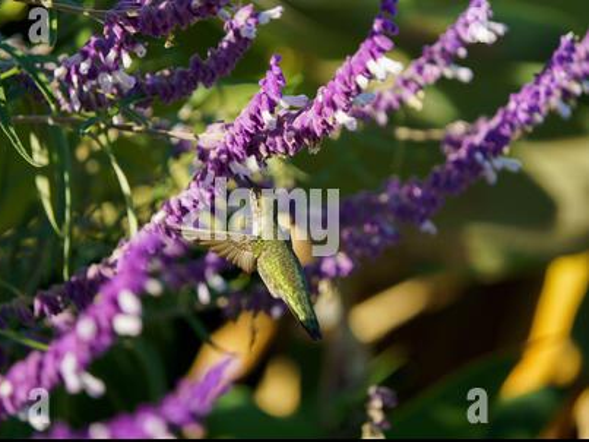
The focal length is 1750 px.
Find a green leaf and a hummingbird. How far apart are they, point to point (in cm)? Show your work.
Green leaf: pixel (66, 192), depth: about 108.3 cm
Hummingbird: pixel (265, 258), depth: about 106.8 cm
Gap across the image: about 12.9 cm
Depth gap = 108.3 - 106.8 = 1.5 cm
Distance = sqrt(gap across the image^2 + depth gap^2) = sqrt(12.9^2 + 1.5^2) = 13.0 cm
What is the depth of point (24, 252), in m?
1.254
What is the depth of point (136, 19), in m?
0.976
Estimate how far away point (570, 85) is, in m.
1.119
